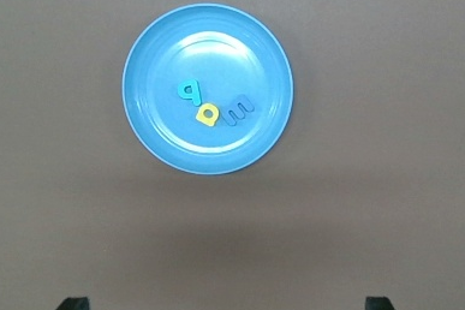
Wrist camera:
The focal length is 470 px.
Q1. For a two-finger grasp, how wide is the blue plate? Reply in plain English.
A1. Around 197 mm, I'd say.

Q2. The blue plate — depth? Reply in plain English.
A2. About 555 mm from the camera.

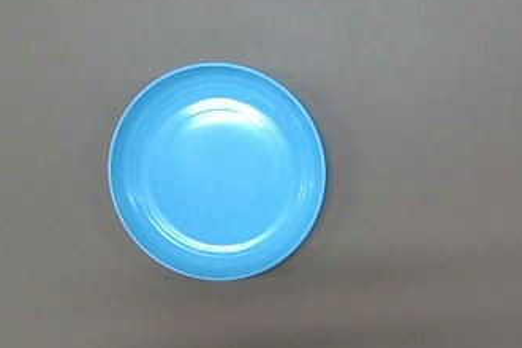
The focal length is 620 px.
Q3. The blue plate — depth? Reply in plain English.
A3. About 572 mm from the camera.

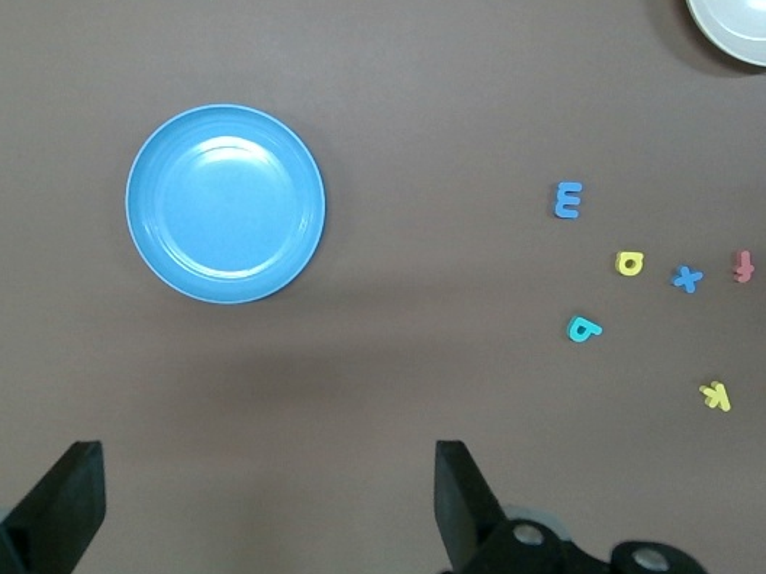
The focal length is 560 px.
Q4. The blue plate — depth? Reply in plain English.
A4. About 572 mm from the camera.

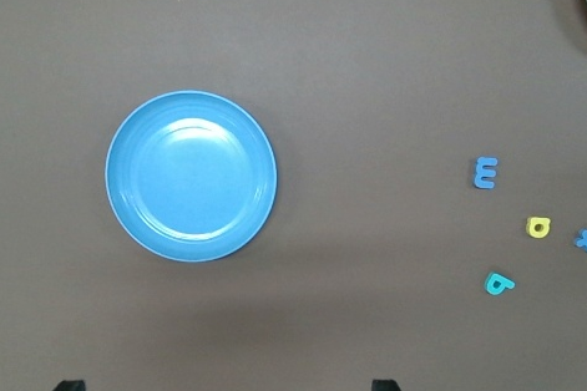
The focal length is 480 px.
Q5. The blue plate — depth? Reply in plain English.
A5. About 572 mm from the camera.

